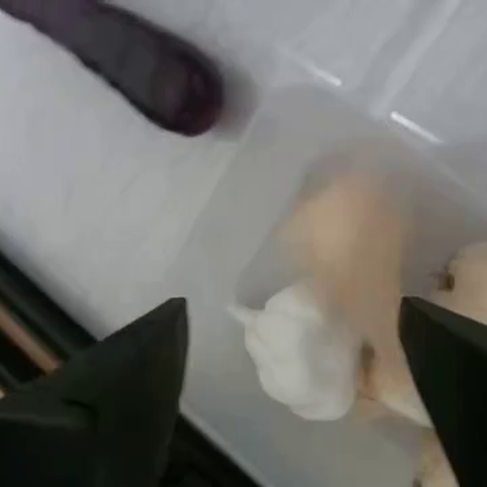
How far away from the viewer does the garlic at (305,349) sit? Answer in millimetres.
163 millimeters
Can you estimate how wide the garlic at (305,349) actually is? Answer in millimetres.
39 millimeters
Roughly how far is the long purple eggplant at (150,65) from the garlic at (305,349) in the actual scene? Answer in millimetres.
129 millimeters
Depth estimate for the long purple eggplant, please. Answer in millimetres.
178 millimeters
